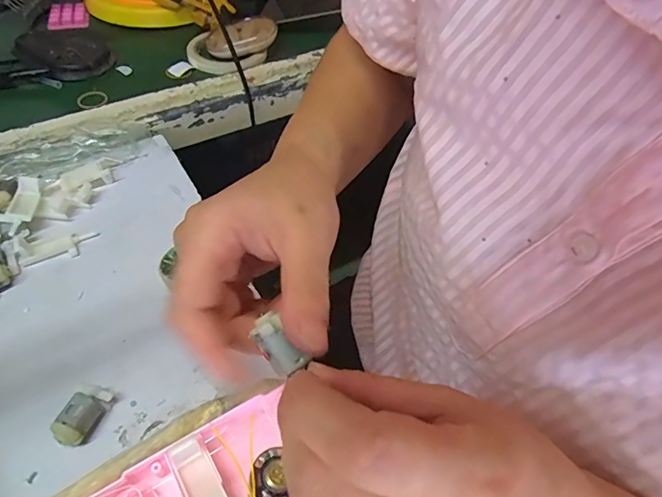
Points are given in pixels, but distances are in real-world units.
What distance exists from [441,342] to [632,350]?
11.5cm

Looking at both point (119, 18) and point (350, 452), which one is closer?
point (350, 452)

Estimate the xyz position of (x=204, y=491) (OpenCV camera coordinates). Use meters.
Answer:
(-0.062, 0.119, 0.218)

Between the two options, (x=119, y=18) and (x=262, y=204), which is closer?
(x=262, y=204)

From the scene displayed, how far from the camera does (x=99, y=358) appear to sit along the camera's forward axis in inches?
11.65

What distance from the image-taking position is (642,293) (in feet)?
0.603

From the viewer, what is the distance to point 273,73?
1.681ft

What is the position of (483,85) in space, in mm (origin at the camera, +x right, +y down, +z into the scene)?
(65, -70, 200)

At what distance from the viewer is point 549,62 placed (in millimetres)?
184

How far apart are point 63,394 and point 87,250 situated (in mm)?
122

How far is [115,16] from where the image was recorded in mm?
574

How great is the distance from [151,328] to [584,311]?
0.261m

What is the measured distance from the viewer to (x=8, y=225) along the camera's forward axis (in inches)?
13.50

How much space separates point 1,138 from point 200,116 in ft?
0.619

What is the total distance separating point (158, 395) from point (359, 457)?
0.205 meters

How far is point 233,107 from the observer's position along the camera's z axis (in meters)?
0.490

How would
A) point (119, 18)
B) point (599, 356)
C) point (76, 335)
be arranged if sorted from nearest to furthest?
point (599, 356) < point (76, 335) < point (119, 18)

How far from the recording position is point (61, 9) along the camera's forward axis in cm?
58.3

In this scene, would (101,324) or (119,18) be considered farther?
(119,18)

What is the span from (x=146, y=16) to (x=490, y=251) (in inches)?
22.61

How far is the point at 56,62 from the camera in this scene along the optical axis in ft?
1.606

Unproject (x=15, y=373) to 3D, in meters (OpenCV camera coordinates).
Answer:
(-0.206, 0.082, 0.281)

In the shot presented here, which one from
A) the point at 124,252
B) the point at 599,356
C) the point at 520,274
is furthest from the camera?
the point at 124,252
